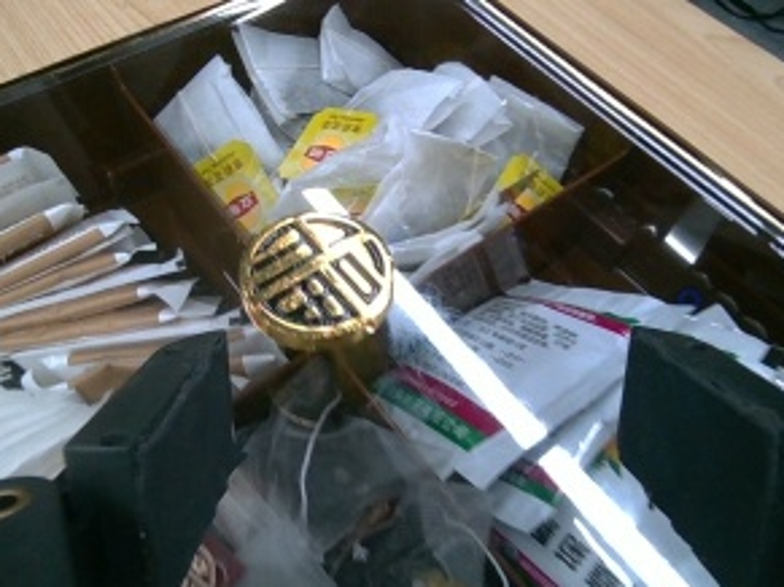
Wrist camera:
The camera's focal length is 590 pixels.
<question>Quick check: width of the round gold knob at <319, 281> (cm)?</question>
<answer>About 3.1 centimeters</answer>
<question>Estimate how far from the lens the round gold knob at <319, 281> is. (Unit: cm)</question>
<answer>About 12.1 centimeters</answer>
